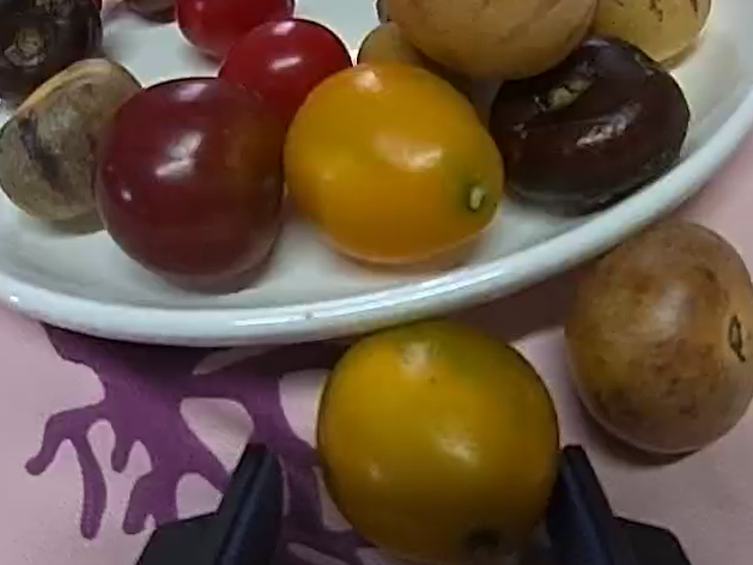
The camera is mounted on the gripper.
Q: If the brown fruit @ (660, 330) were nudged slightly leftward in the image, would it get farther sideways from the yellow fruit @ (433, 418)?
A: no
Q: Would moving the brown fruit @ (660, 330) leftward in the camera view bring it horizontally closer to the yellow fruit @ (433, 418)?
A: yes
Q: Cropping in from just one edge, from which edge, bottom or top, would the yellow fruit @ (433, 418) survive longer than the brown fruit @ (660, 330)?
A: top
